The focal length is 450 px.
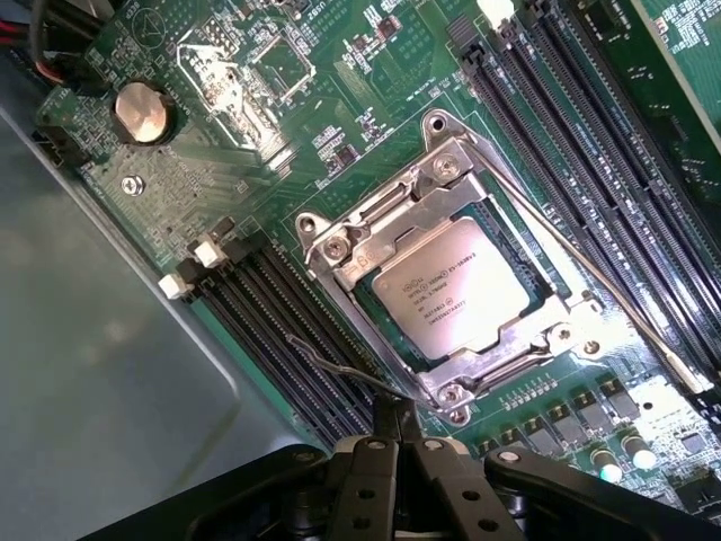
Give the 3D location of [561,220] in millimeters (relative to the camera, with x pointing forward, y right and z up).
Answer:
(143, 65, 18)

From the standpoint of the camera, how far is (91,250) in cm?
16.0

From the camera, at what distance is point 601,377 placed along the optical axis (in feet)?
0.522

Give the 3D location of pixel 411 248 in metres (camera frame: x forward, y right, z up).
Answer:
(0.150, 0.018, 0.009)

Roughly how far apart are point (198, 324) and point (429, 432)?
10.3 centimetres

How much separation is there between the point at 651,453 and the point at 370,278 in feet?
0.392

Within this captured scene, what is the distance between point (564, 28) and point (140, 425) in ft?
0.569

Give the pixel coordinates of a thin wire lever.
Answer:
(357, 374)

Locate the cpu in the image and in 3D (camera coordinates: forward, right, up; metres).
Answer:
(451,287), at (0.151, 0.031, -0.004)

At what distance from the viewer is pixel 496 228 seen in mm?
146

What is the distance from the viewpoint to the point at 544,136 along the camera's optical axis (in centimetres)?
13.6

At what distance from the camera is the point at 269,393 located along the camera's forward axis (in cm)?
18.5

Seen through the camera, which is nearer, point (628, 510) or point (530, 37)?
point (628, 510)

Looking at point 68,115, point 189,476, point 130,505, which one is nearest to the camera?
point 130,505

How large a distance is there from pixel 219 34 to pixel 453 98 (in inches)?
3.16

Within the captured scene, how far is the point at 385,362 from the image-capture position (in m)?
0.172

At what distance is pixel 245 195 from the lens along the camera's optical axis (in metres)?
0.162

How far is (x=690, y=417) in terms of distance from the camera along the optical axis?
159mm

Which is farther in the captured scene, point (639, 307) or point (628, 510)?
point (639, 307)
